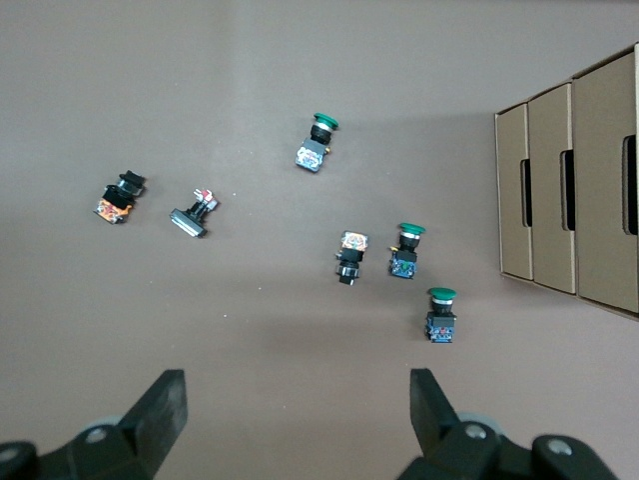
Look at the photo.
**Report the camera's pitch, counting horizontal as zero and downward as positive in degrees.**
85

